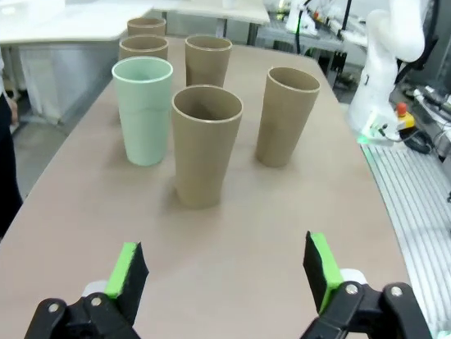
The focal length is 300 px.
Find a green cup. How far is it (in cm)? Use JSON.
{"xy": [144, 110], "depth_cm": 41.6}
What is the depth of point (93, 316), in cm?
8.3
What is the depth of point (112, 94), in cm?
67.4
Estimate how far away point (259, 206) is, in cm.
44.5
